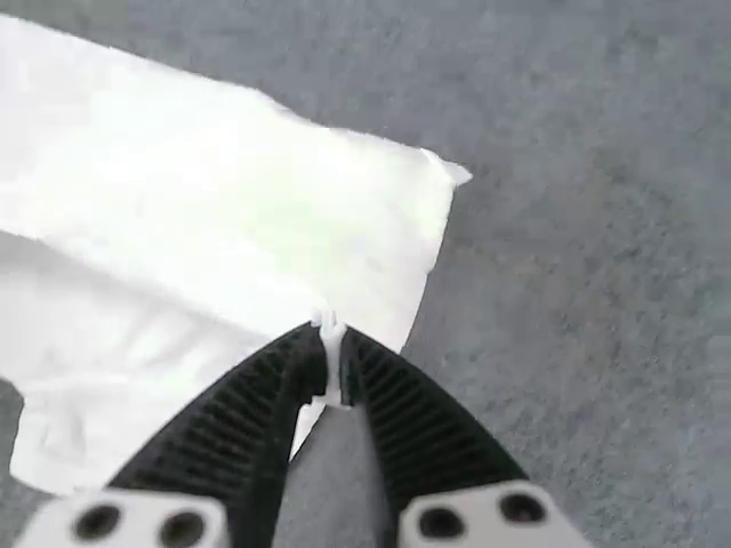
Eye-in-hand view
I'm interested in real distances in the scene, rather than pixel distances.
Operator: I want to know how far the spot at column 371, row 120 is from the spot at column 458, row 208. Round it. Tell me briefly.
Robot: Around 7 centimetres, point to point.
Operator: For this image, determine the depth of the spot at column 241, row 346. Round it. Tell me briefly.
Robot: Looks like 25 centimetres.
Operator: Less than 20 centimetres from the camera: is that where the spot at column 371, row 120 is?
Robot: nope
